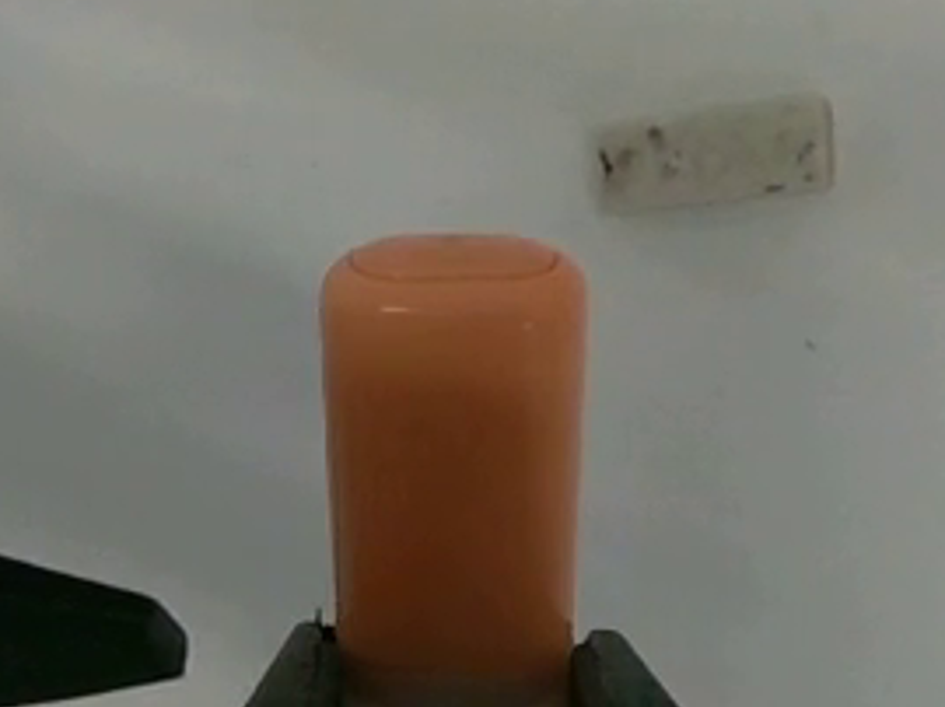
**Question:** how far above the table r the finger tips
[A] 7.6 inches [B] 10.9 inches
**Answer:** A

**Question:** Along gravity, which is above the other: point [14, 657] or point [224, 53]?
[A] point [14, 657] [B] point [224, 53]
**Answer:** A

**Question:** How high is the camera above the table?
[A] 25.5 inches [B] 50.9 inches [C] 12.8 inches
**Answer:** C

